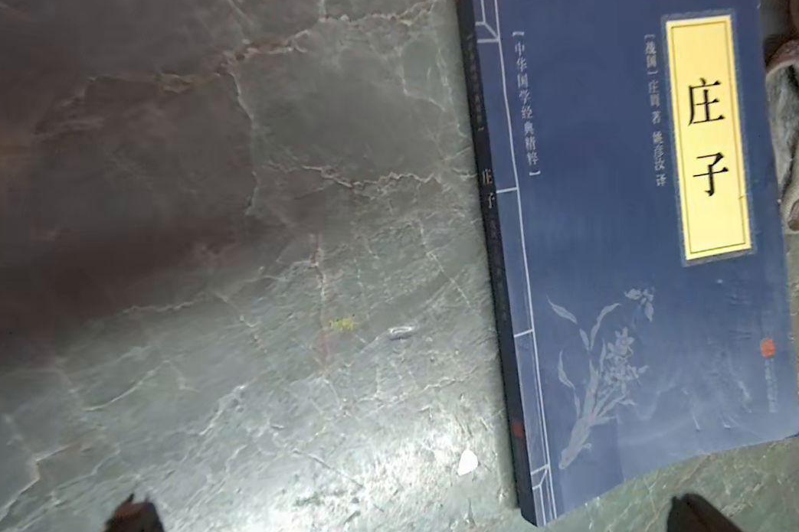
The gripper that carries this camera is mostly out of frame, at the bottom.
What planar nudge makes the fingers point straight at the yellow title label located at (701, 39), in centimetres? Leave out the unit. Count right and down as positive.
=> (12.1, -5.7)
Needed: the hand-frame displacement taking the fingertips to the larger dark blue book located at (624, 157). (in centimetres) Leave out the unit. Count right and down and forward as positive.
=> (8.4, -1.9, 13.8)
Would the yellow title label located at (701, 39) remain out ahead of the end effector after it moves 10 cm forward?
=> yes
